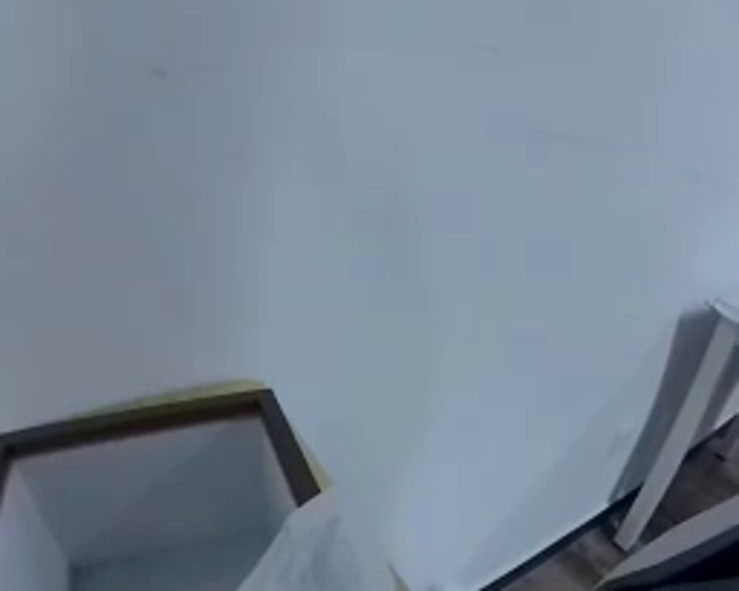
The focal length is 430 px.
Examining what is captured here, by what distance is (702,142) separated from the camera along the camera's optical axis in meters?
0.65

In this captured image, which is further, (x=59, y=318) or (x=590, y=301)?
(x=590, y=301)

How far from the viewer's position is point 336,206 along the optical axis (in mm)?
388

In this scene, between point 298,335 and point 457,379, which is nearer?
point 298,335

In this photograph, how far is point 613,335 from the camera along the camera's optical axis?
2.291ft

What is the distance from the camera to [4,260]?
265 mm

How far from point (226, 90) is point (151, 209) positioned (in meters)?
0.10

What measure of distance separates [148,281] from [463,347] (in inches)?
13.65

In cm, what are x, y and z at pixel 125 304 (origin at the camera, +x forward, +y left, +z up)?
(31.8, 18.3, 0.3)

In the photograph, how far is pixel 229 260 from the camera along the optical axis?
0.35 meters

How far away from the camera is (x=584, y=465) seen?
824mm

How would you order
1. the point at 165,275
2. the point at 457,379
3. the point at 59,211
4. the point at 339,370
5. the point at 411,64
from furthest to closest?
1. the point at 457,379
2. the point at 339,370
3. the point at 411,64
4. the point at 165,275
5. the point at 59,211

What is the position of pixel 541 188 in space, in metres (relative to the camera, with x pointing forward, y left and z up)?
(0.502, -0.190, 0.129)

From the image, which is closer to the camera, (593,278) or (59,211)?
(59,211)

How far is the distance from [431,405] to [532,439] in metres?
0.27

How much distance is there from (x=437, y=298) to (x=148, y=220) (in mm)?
286

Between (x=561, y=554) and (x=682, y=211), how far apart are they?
84.6 centimetres

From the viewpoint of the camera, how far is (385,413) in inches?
19.13

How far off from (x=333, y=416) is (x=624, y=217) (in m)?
0.50

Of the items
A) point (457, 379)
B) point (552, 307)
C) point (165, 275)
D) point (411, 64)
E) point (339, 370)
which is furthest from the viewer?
point (552, 307)

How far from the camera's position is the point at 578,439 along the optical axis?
2.510ft

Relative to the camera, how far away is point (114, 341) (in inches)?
12.50

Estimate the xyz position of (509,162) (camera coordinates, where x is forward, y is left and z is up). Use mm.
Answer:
(467, -142, 143)
